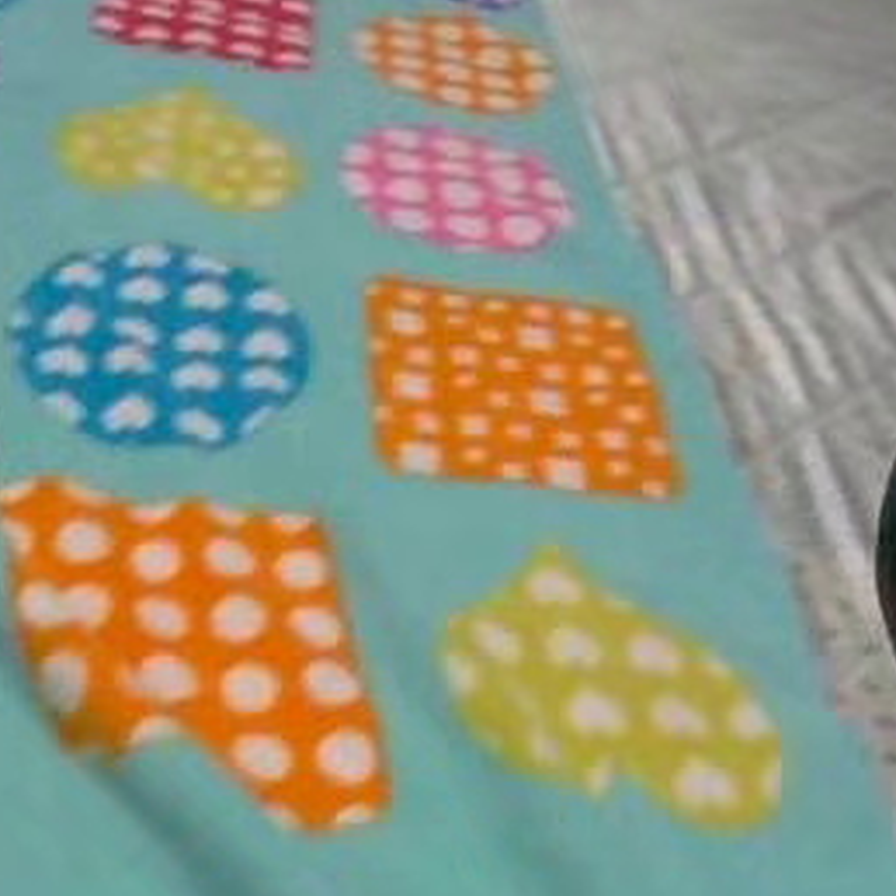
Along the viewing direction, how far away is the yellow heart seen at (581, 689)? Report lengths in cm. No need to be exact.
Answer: ~49 cm
